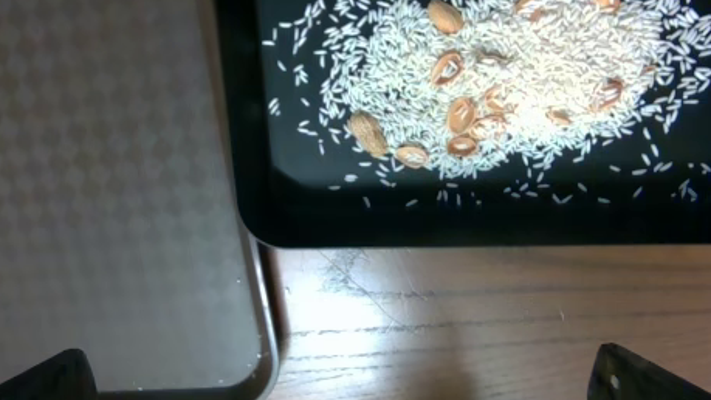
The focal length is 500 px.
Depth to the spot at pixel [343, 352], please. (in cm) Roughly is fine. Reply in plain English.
Around 33 centimeters.
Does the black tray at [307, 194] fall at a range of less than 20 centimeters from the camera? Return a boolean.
False
